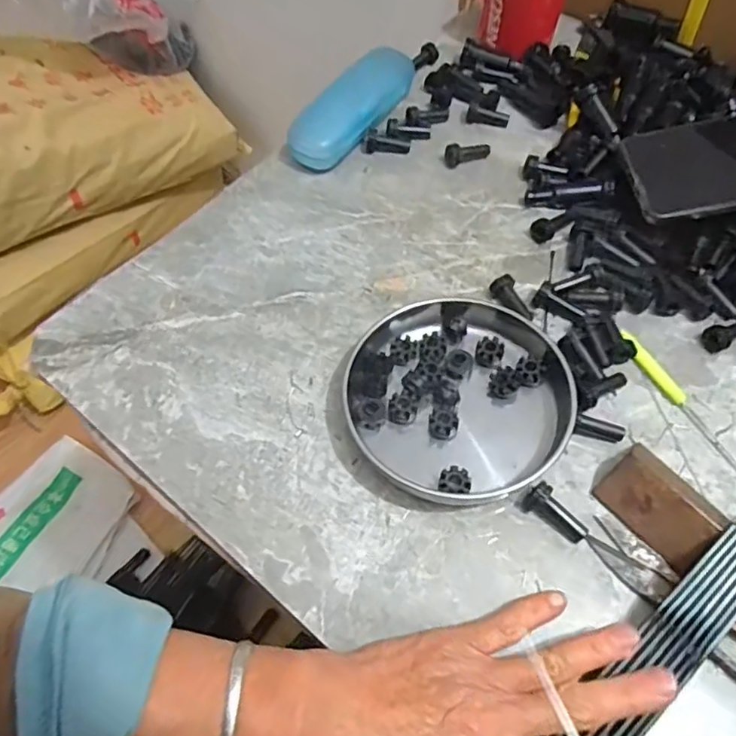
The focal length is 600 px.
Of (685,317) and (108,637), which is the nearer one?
(108,637)

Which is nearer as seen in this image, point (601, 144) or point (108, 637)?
point (108, 637)

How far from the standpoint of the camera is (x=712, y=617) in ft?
1.01

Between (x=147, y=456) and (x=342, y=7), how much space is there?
1.60m

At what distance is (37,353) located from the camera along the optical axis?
426mm

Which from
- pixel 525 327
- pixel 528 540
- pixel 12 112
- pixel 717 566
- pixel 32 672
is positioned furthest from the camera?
pixel 12 112

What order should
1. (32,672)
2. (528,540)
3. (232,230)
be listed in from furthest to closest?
(232,230) > (528,540) > (32,672)

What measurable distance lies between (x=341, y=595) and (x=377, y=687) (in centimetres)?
6.0

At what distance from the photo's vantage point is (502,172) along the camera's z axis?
50.7 cm

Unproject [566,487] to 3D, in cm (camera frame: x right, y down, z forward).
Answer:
(12.2, 7.4, 37.0)

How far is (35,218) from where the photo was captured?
1023 millimetres

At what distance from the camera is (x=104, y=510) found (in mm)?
1151

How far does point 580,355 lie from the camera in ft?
1.33

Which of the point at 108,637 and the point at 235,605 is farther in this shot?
the point at 235,605

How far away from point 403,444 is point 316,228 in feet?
0.65

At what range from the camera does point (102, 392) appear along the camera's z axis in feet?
1.34

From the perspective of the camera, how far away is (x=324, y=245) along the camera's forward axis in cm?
47.0

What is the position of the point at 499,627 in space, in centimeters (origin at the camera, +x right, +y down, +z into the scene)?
(6.8, 13.4, 31.1)

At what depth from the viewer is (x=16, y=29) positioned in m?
0.98

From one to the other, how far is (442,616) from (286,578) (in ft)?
0.30

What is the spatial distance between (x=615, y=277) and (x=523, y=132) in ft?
0.61

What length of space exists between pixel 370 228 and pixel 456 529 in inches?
9.63

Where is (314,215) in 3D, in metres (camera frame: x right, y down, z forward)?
(-0.043, -0.124, 0.487)
